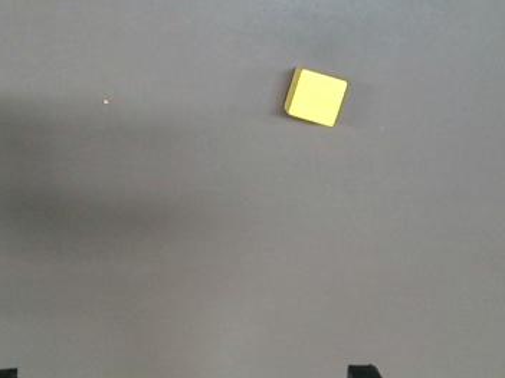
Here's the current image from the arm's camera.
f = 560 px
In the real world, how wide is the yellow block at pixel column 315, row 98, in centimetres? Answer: About 5.7 centimetres.
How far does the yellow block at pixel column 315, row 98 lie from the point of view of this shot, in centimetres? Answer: About 57.7 centimetres.
